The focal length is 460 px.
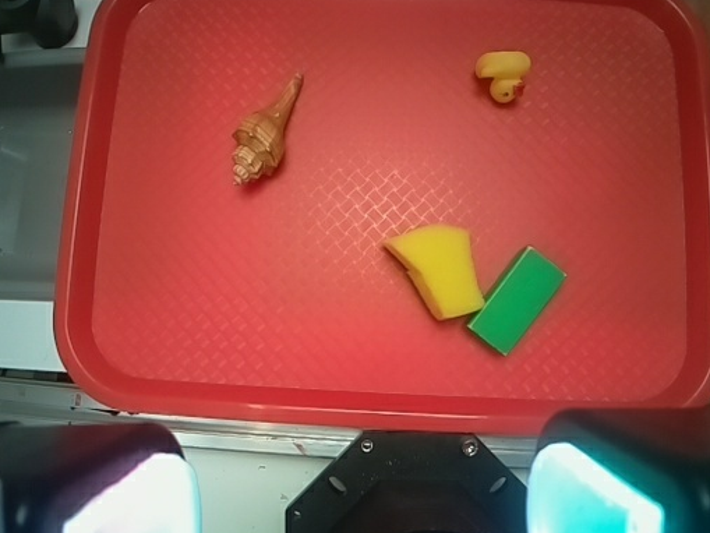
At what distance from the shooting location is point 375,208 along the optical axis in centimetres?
29.8

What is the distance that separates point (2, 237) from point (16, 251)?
0.016 meters

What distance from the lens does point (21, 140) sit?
0.318 meters

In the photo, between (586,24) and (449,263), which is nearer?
(449,263)

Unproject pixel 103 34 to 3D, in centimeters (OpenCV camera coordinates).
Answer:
(-17.4, -16.2, 30.9)

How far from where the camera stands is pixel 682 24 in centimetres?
29.9

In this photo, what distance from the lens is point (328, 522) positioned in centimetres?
25.4

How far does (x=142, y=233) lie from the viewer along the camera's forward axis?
300mm

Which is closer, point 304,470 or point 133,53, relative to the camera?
point 304,470

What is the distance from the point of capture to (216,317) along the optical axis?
291 mm

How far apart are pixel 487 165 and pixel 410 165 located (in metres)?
0.050

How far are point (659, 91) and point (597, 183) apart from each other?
0.270ft

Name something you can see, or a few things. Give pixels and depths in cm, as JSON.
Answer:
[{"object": "shell", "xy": [268, 133], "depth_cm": 28.0}]

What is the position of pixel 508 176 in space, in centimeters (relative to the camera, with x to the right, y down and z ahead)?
(9.9, -5.8, 29.9)

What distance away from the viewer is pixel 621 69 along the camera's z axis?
0.308 metres

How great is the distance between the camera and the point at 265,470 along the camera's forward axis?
0.919 ft

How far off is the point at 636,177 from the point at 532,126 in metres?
0.076
